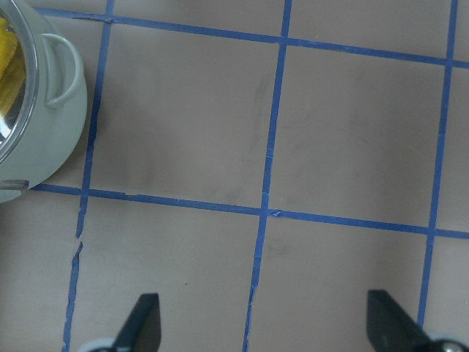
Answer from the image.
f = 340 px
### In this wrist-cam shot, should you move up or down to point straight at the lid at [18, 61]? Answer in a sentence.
To face the lid at [18, 61] head-on, the arm should shift in its camera frame up.

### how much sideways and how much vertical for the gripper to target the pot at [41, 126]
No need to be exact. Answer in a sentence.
Pointing the fingers straight at the pot calls for a shift of 213 millimeters to the left and 89 millimeters up.

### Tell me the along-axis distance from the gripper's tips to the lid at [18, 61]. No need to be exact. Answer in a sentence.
In the gripper's forward direction, the gap from the tips to the lid at [18, 61] measures 266 millimeters.

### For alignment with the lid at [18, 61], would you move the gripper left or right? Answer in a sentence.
With the gripper as reference, the lid at [18, 61] sits to the left.

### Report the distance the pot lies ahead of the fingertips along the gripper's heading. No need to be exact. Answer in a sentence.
The fingertips would draw level with the pot after a forward move of 195 millimeters.

